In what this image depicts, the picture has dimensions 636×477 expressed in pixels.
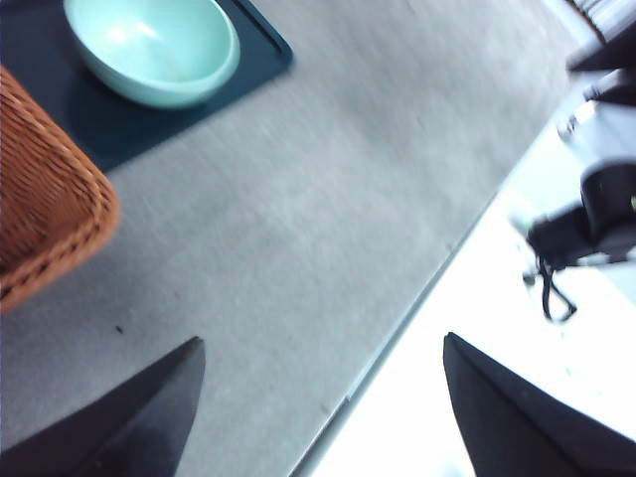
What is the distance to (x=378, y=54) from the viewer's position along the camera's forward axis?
54.4cm

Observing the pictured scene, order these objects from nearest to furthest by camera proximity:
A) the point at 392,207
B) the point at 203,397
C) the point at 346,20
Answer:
the point at 203,397 < the point at 392,207 < the point at 346,20

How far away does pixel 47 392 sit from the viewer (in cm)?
27.1

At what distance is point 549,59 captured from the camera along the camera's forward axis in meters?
0.745

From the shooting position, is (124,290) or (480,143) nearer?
(124,290)

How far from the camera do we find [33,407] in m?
0.265

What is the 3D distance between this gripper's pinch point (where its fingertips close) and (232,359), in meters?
0.223

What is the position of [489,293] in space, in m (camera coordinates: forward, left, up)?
(0.472, -0.171, -0.057)

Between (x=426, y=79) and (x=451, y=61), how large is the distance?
0.230 feet

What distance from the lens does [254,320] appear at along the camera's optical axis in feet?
1.136

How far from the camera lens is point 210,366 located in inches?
12.54

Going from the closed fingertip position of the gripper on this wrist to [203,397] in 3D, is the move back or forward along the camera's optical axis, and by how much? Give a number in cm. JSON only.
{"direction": "forward", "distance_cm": 18.5}

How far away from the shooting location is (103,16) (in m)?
0.364

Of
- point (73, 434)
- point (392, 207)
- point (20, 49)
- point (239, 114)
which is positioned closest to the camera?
point (73, 434)

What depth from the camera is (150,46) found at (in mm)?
396

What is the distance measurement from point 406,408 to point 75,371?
0.250 meters

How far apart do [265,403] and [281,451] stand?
3.4cm

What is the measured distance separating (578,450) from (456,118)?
54.3 cm

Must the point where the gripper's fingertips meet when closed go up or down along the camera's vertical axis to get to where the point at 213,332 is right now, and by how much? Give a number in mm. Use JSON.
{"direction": "down", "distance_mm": 38}

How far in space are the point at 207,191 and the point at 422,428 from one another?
265 mm

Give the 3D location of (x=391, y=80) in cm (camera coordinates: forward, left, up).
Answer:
(53.5, -7.8, 18.7)

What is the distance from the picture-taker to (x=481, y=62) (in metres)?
0.645

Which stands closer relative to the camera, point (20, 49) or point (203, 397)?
point (203, 397)

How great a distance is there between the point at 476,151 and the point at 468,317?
221 mm

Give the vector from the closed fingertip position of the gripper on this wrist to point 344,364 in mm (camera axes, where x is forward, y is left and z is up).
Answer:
(243, -14, -72)

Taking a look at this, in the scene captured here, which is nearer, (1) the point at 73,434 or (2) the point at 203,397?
(1) the point at 73,434

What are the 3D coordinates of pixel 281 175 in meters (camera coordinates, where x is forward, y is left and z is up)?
(0.410, 0.040, 0.058)
